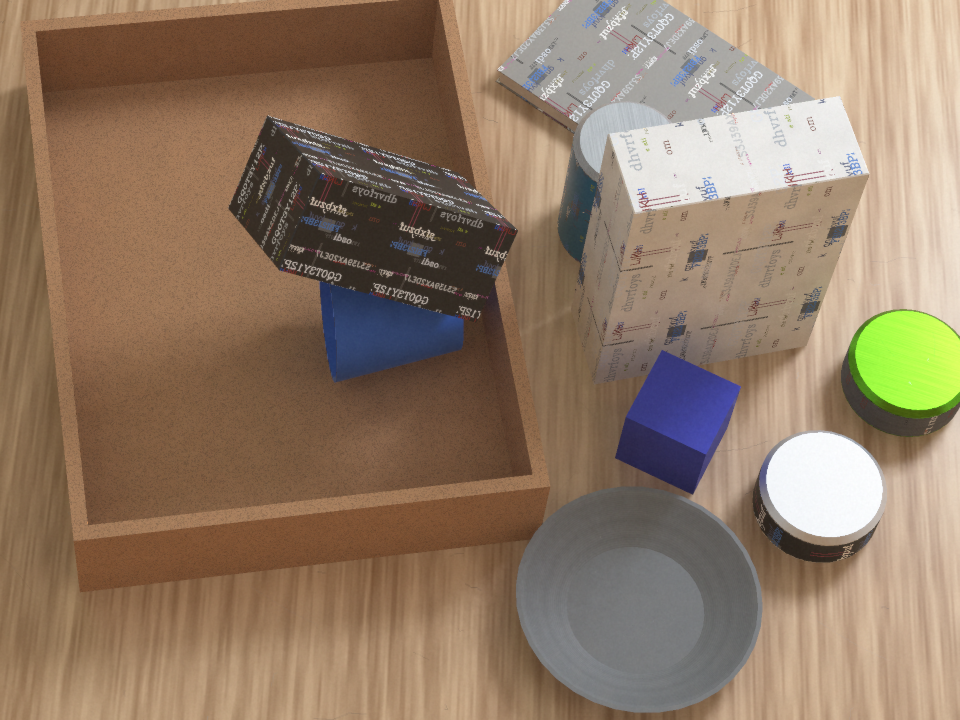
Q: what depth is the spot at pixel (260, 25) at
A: ~6.1 ft
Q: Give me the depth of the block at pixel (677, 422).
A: ~5.7 ft
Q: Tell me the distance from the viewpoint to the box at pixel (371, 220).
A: ~5.4 ft
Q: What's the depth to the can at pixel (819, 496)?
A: ~5.7 ft
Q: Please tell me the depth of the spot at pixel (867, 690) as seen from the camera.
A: ~5.6 ft
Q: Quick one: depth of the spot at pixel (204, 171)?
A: ~6.1 ft
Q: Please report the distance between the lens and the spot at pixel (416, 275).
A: ~5.5 ft
